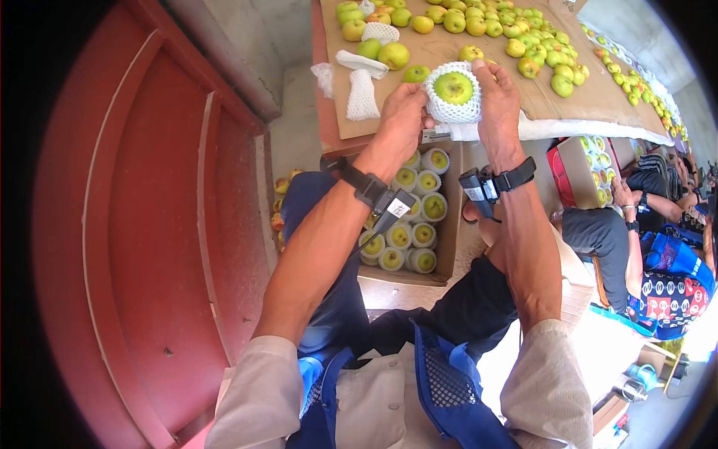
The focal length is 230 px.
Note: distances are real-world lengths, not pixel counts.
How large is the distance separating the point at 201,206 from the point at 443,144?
0.70m

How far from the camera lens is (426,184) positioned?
660 millimetres

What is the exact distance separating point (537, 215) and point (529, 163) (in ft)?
0.23

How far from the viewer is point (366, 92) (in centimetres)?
39.1

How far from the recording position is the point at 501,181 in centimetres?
27.9

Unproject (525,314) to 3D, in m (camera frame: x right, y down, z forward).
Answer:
(0.218, 0.123, 0.280)

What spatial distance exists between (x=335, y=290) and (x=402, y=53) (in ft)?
1.59

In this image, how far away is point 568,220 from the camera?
0.50m

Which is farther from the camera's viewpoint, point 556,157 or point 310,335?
point 556,157

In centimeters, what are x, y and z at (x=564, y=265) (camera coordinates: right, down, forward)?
(64.5, 11.6, 60.8)

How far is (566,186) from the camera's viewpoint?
741 mm

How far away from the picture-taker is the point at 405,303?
31.02 inches

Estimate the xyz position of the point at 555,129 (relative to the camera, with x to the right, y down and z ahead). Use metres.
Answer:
(0.445, -0.260, 0.413)

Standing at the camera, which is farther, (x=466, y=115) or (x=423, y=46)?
(x=423, y=46)

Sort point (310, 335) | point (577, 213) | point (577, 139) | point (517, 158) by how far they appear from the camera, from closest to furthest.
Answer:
point (517, 158), point (310, 335), point (577, 213), point (577, 139)

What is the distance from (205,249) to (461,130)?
59.2cm

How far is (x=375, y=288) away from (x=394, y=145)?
59.7cm

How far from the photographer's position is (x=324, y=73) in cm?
40.1

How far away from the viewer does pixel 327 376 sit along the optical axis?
21.5cm

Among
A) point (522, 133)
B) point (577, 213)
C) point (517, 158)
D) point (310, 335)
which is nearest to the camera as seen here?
point (517, 158)

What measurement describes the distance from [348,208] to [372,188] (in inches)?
1.53

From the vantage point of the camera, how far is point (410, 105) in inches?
10.58

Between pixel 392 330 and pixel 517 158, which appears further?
pixel 392 330
